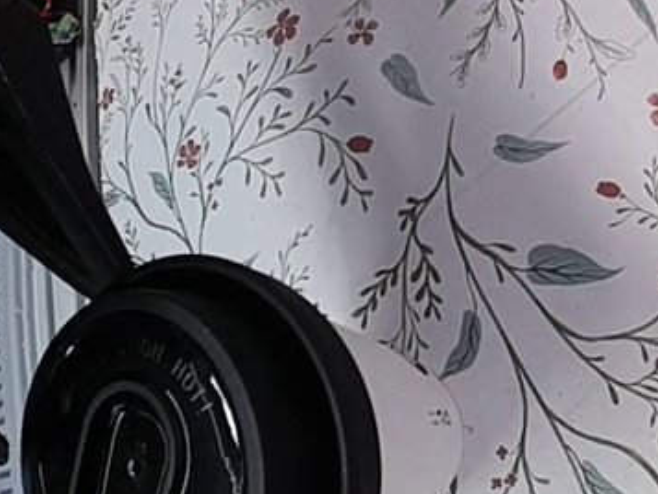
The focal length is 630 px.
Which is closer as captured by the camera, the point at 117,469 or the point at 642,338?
the point at 117,469

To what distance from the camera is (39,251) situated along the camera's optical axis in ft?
0.53

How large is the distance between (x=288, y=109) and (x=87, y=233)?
150 millimetres

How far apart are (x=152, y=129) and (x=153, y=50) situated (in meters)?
0.05

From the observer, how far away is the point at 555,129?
0.688ft

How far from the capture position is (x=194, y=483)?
101 millimetres

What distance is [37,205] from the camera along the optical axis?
6.20 inches

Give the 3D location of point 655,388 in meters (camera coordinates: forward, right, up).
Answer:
(0.173, 0.101, -0.043)

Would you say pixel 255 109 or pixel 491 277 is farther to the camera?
pixel 255 109

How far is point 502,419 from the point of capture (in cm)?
19.6

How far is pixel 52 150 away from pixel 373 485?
0.333ft

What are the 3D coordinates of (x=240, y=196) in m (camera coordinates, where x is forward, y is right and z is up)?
(0.278, -0.039, 0.023)

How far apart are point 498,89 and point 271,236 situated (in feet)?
0.36

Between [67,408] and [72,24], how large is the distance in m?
0.34

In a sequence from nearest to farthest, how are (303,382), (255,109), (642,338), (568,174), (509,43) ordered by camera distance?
(303,382), (642,338), (568,174), (509,43), (255,109)

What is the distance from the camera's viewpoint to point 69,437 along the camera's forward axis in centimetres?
12.0

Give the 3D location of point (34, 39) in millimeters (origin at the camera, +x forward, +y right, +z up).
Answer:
(135, -71, 51)

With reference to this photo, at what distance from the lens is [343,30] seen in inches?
10.62

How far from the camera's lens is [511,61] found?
0.22 m

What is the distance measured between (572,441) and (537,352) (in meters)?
0.03

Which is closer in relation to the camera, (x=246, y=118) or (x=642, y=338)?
(x=642, y=338)

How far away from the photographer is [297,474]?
100 mm

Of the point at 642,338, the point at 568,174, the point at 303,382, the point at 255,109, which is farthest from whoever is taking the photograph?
the point at 255,109
